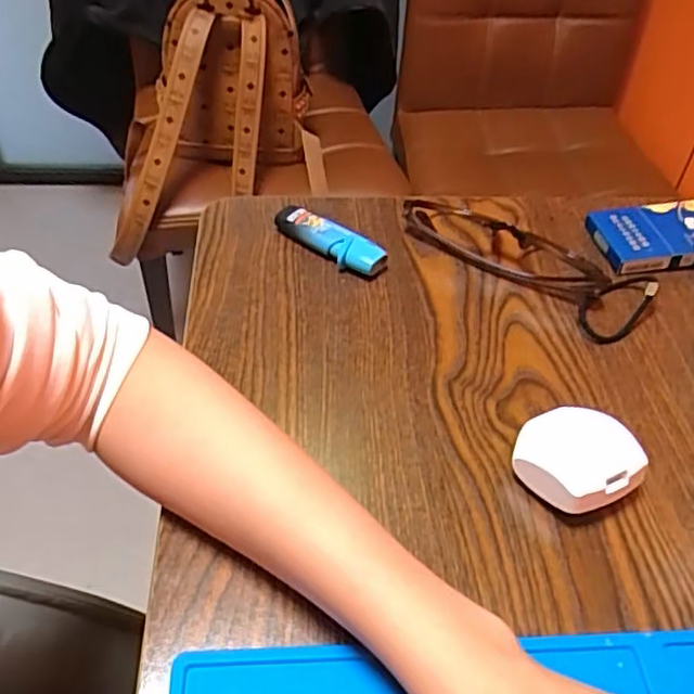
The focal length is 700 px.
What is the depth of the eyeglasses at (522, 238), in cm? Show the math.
Endpoints: (402, 204), (603, 288)
Actual size ≈ 14.6 cm
Size in pixels = √((603 − 402)² + (288 − 204)²) = 218 px
Distance from the camera = focal length × actual size ÷ size in pixels = 700 × 14.6 ÷ 218 = 46.9 cm
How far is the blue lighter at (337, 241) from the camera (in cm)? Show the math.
Endpoints: (277, 212), (382, 270)
Actual size ≈ 7.9 cm
Size in pixels = √((382 − 277)² + (270 − 212)²) = 120 px
Distance from the camera = focal length × actual size ÷ size in pixels = 700 × 7.9 ÷ 120 = 46.1 cm
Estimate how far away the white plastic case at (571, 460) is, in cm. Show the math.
Endpoints: (511, 461), (649, 461)
Actual size ≈ 6.7 cm
Size in pixels = 649 − 511 = 138 px
Distance from the camera = focal length × actual size ÷ size in pixels = 700 × 6.7 ÷ 138 = 34.0 cm
